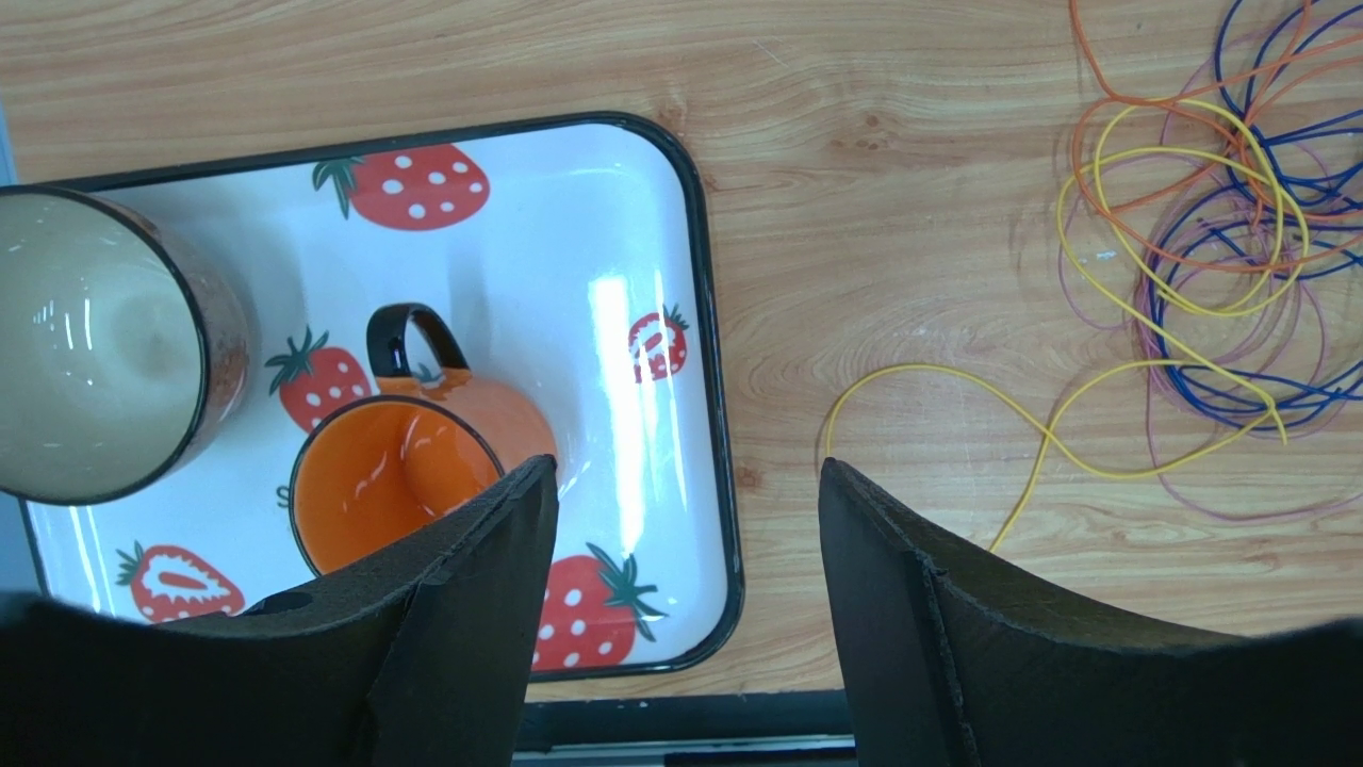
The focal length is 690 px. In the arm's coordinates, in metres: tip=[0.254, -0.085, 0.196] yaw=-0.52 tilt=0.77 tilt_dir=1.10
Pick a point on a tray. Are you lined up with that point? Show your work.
Tray: pixel (556, 262)
Where the gripper would land if lowered straight down: (707, 391)
Error right in the picture ≈ -0.073 m
Error up in the picture ≈ 0.059 m
Picture right, in the arm's axes = (cos(yaw), sin(yaw)) = (cos(-0.52), sin(-0.52)) = (0.868, -0.497)
Picture up, in the arm's axes = (-sin(yaw), cos(yaw)) = (0.497, 0.868)
Move = error right * picture right + error up * picture up = -0.073 * (0.868, -0.497) + 0.059 * (0.497, 0.868) = (-0.034, 0.087) m
Target = tip + move = (0.254, -0.085) + (-0.034, 0.087) = (0.220, 0.002) m
Distance to move = sqrt((-0.034)^2 + 0.087^2) = 0.093 m
Lined up (within 0.02 m)? 0.093 >= 0.02, so no
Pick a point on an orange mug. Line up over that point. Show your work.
Orange mug: pixel (409, 451)
Where the gripper would land if lowered straight down: (707, 391)
Error right in the picture ≈ -0.143 m
Error up in the picture ≈ -0.031 m
Picture right, in the arm's axes = (cos(yaw), sin(yaw)) = (cos(-0.52), sin(-0.52)) = (0.868, -0.497)
Picture up, in the arm's axes = (-sin(yaw), cos(yaw)) = (0.497, 0.868)
Move = error right * picture right + error up * picture up = -0.143 * (0.868, -0.497) + (-0.031) * (0.497, 0.868) = (-0.140, 0.044) m
Target = tip + move = (0.254, -0.085) + (-0.140, 0.044) = (0.114, -0.041) m
Distance to move = sqrt((-0.140)^2 + 0.044^2) = 0.147 m
Lined up before moving (within 0.02 m)? 0.147 >= 0.02, so no
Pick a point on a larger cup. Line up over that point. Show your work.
Larger cup: pixel (125, 363)
Where the gripper would land if lowered straight down: (707, 391)
Error right in the picture ≈ -0.280 m
Error up in the picture ≈ 0.009 m
Picture right, in the arm's axes = (cos(yaw), sin(yaw)) = (cos(-0.52), sin(-0.52)) = (0.868, -0.497)
Picture up, in the arm's axes = (-sin(yaw), cos(yaw)) = (0.497, 0.868)
Move = error right * picture right + error up * picture up = -0.280 * (0.868, -0.497) + 0.009 * (0.497, 0.868) = (-0.239, 0.147) m
Target = tip + move = (0.254, -0.085) + (-0.239, 0.147) = (0.015, 0.062) m
Distance to move = sqrt((-0.239)^2 + 0.147^2) = 0.281 m
Lined up before moving (within 0.02 m)? 0.281 >= 0.02, so no
